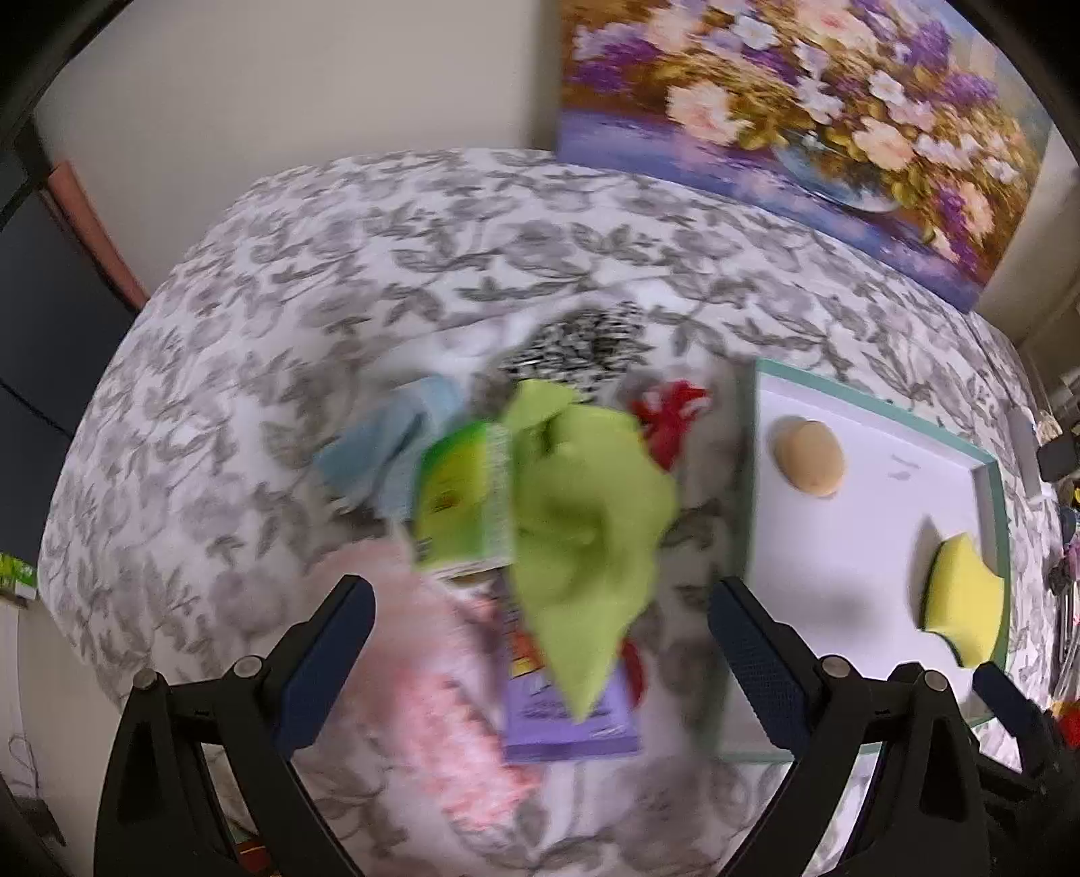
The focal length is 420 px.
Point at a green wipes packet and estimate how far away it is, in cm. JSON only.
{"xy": [463, 528], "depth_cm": 17.1}
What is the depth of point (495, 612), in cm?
19.5
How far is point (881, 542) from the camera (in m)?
0.21
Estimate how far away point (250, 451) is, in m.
0.25
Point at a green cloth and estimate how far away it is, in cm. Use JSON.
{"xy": [594, 504], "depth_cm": 16.8}
